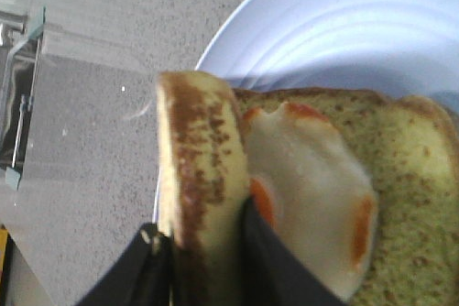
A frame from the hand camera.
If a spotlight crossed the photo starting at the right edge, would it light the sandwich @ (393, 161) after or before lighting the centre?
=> Before.
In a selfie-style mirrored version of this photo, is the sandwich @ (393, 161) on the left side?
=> Yes.
